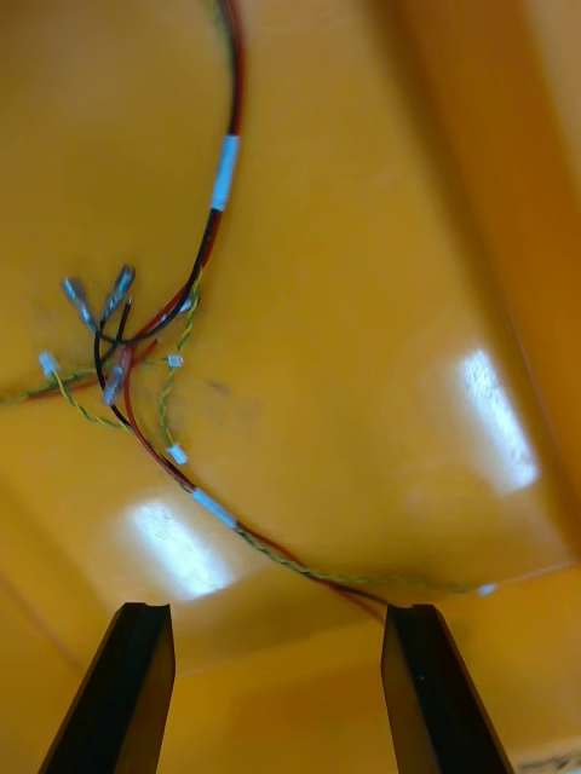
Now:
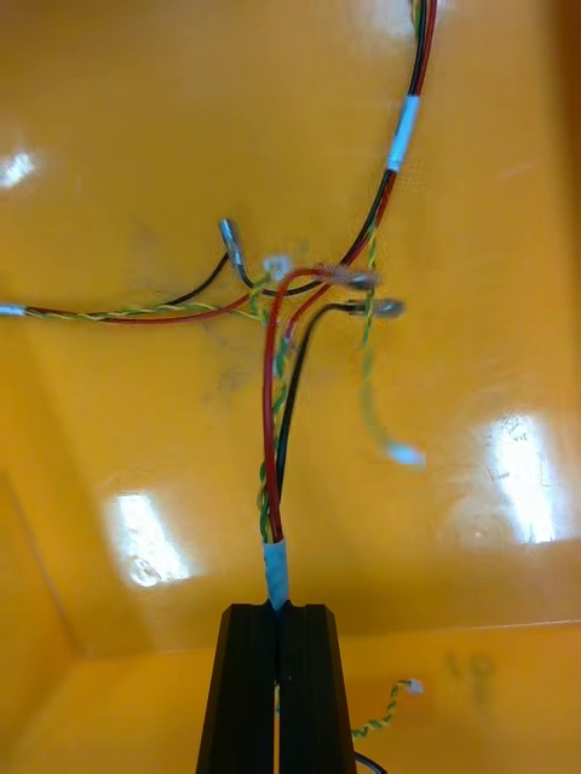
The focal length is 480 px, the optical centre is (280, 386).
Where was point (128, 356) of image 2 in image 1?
[63, 427]
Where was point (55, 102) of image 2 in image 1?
out of view
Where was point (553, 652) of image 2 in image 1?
[520, 607]
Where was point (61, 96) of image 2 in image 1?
out of view
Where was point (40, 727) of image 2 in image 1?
out of view
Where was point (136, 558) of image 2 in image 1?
hidden
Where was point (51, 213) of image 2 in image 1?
out of view
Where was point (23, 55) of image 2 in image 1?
out of view
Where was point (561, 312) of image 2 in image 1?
[455, 302]
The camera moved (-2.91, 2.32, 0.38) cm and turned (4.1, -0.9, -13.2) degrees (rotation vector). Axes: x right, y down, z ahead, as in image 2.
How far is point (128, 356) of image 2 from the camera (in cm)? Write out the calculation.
In image 1: (63, 427)
Lens distortion: small
With the camera's turn undone = (63, 427) rotated by (-4.1, 0.9, 13.2) degrees = (63, 411)
Parallax in x = 63 - 128 = -65 px
Pixels from centre = 63 - 280 = -217 px
Depth = (focal length * move right - pixels from centre * move ahead) / parallax = (480 * (-2.91) - (-217) * 0.38) / (-65) = (-1396.8 - (-82.46)) / (-65) = -1314.34 / (-65) = 20.2 cm
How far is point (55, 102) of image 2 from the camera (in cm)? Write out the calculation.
In image 1: out of view, so can't triangulate
Estimated depth ~ 17.7 cm
